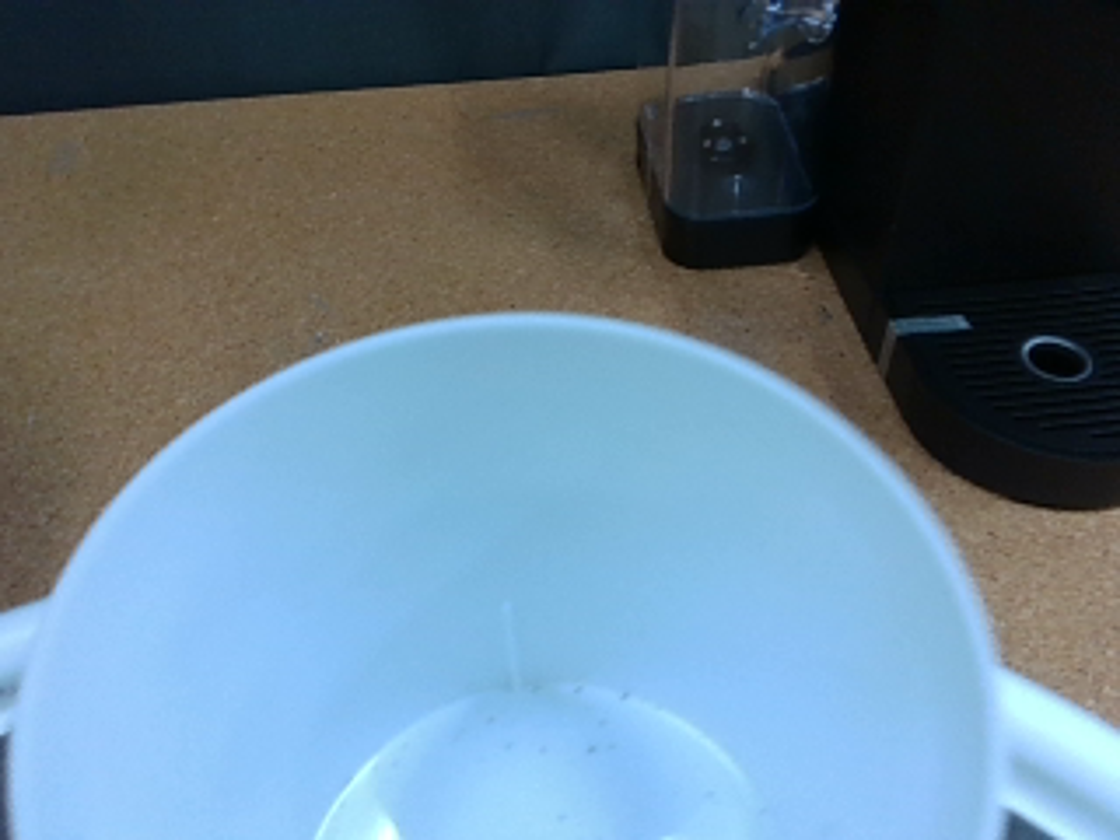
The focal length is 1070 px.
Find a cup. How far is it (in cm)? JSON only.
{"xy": [526, 596], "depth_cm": 13.6}
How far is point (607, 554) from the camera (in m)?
0.128
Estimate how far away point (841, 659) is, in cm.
10.2
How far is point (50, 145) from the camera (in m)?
0.624
